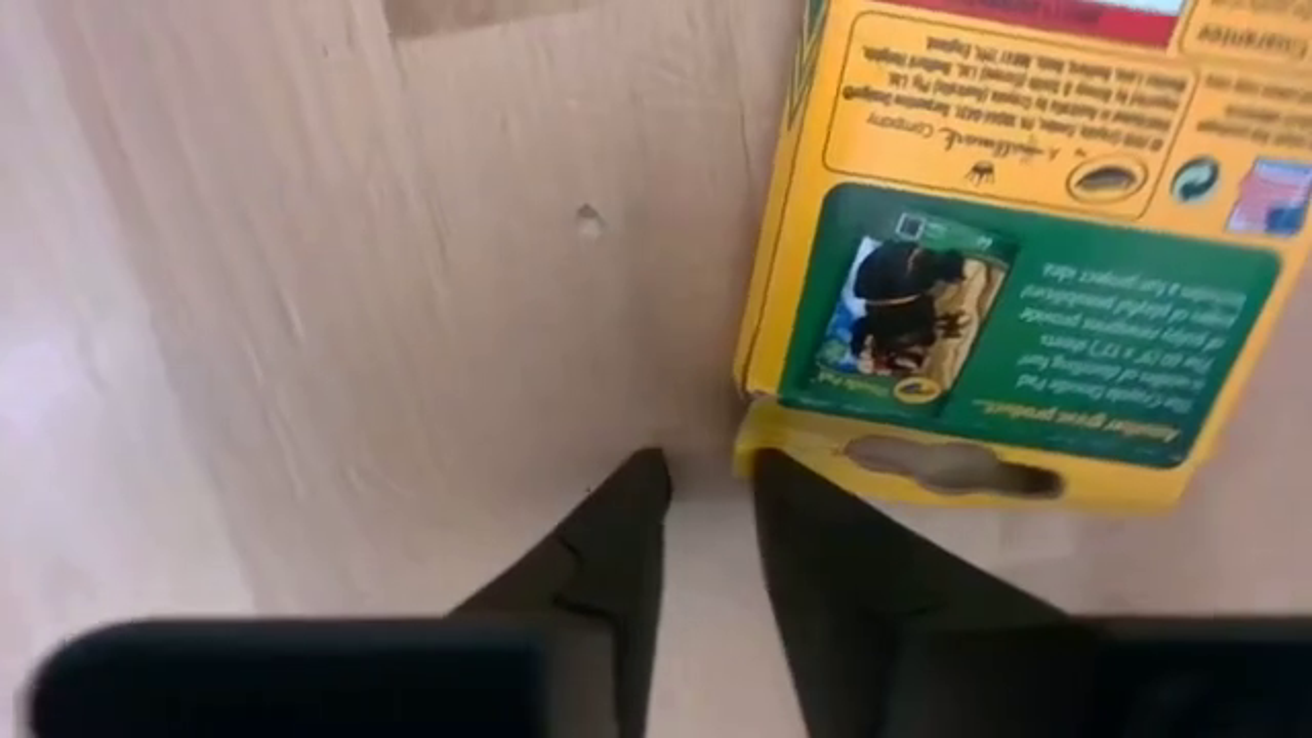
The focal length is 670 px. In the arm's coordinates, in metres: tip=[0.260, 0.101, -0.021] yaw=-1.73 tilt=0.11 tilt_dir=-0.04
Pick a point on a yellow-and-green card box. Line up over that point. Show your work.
Yellow-and-green card box: at (1026, 226)
Going straight down, the gripper lands at: (717, 478)
Offset right in the picture ≈ 0.036 m
Offset up in the picture ≈ 0.041 m
Picture right, in the arm's axes = (cos(yaw), sin(yaw)) = (cos(-1.73), sin(-1.73)) = (-0.159, -0.987)
Picture up, in the arm's axes = (-sin(yaw), cos(yaw)) = (0.987, -0.159)
Move = offset right * picture right + offset up * picture up = 0.036 * (-0.159, -0.987) + 0.041 * (0.987, -0.159) = (0.035, -0.042) m
Target = tip + move = (0.260, 0.101) + (0.035, -0.042) = (0.295, 0.059) m
Length of the move = sqrt(0.035^2 + (-0.042)^2) = 0.055 m
Lined up before the move (within 0.02 m)? 0.055 >= 0.02, so no
